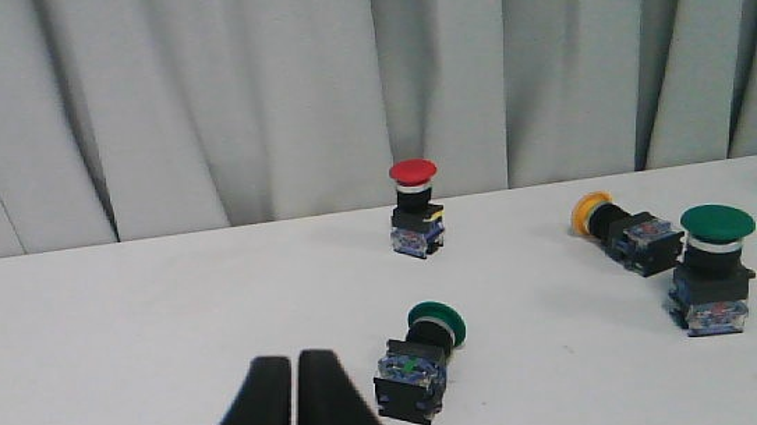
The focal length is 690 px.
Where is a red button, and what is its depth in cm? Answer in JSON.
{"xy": [414, 172], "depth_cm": 55.3}
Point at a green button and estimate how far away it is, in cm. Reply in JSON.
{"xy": [708, 222], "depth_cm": 41.2}
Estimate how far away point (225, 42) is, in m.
0.619
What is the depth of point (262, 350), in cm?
50.2
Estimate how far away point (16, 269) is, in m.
0.686
